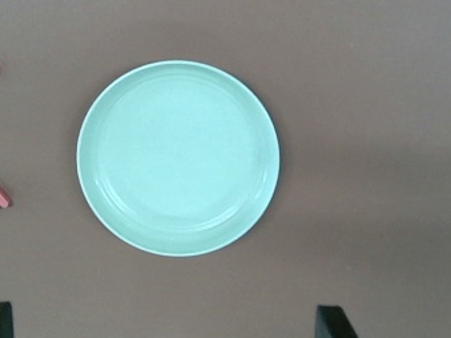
is the green plate thinner than 3 inches across
No
Give the depth of the green plate relative to the camera. I need it in inches. Digits only.
20.6
